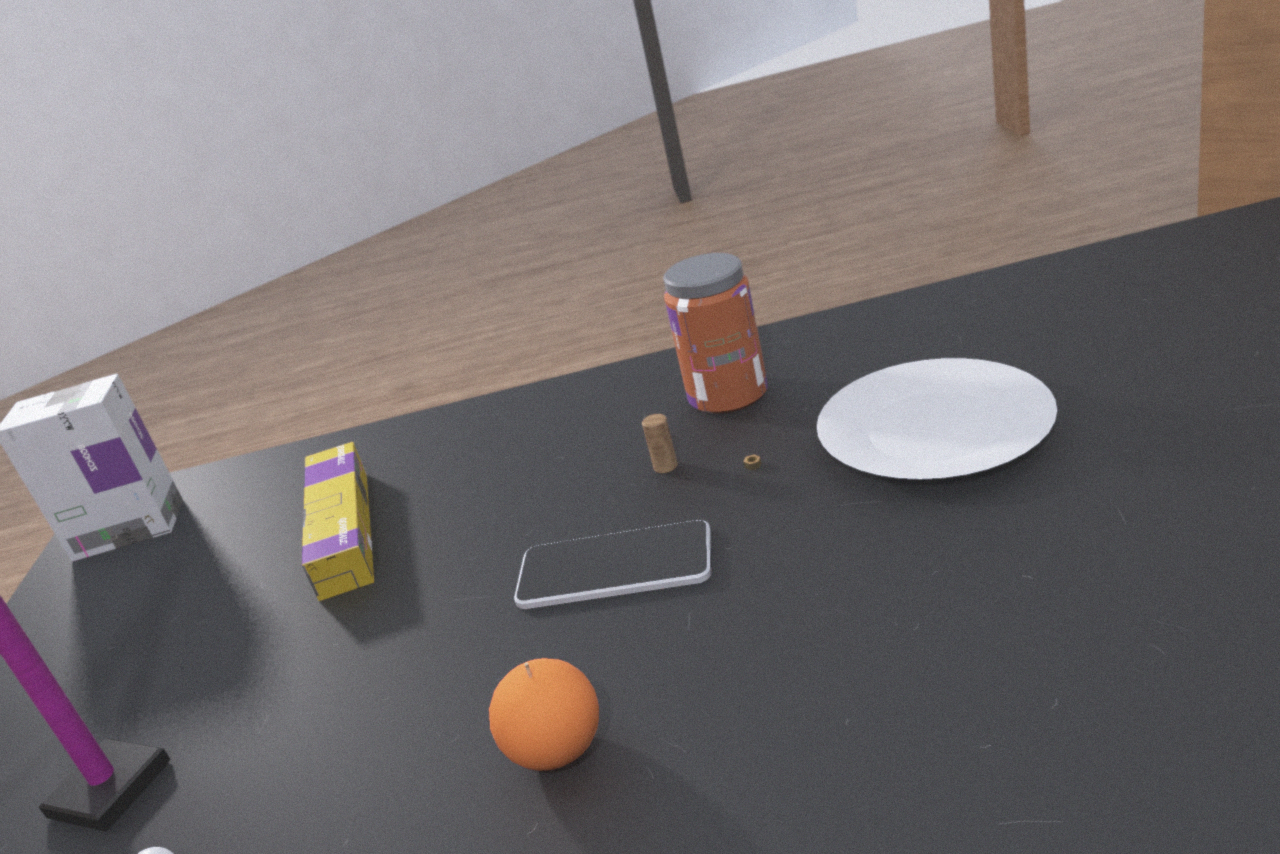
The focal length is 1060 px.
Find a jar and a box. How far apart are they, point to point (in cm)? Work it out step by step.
Jar: pixel (715, 332), depth ≈ 95.5 cm
Box: pixel (336, 523), depth ≈ 90.8 cm
Difference in the image plane ≈ 36.7 cm
Depth difference = 95.5 − 90.8 = 4.7 cm
Straight-line distance = √(difference in the image plane² + depth difference²) = √(36.7² + 4.7²) = 37.0 cm
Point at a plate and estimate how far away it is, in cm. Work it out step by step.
Position in the image: (936, 418)
Edge pixels: (817, 425), (1056, 411)
Size in the image = √((1056 − 817)² + (425 − 411)²) = 239 px
Actual size ≈ 19.3 cm
Depth = focal length × actual size / size in the image = 1060 × 19.3 / 239 = 85.6 cm
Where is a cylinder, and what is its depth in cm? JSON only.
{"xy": [659, 443], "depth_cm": 91.8}
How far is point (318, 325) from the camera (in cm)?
346.7
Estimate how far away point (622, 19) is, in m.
4.763
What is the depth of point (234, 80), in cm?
376.2
